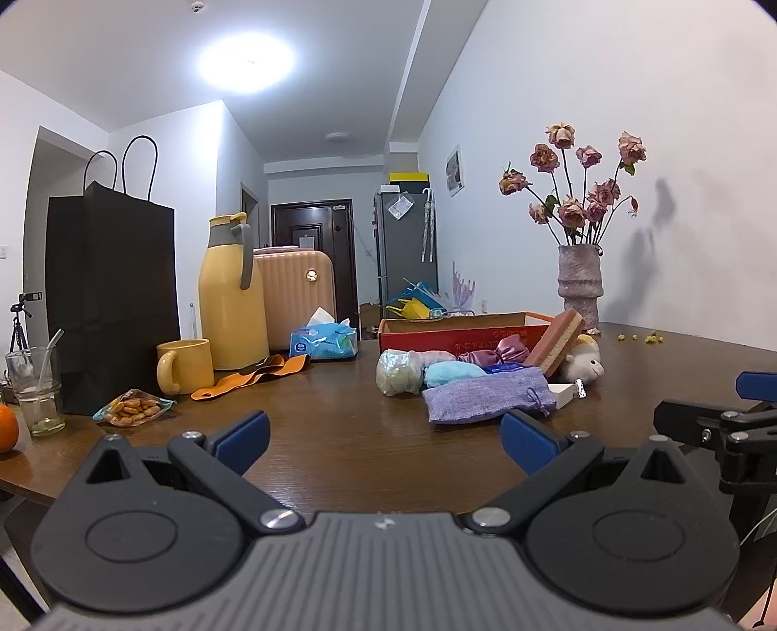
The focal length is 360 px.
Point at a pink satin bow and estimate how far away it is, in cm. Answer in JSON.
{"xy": [505, 348], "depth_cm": 51.3}
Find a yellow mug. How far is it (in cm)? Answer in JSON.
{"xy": [187, 364], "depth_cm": 49.2}
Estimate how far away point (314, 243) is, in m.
4.903
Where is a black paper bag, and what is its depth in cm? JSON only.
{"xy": [112, 301], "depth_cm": 39.4}
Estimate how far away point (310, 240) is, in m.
4.892
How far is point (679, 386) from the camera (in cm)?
36.6
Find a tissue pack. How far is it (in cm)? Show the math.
Pixel: (323, 340)
Endpoints: (290, 343), (356, 340)
Span in the image = √((356 − 290)² + (343 − 340)²) = 66 px
True span ≈ 13.3 cm
Distance from the camera = focal length × true span / span in the image = 360 × 13.3 / 66 = 72.5 cm
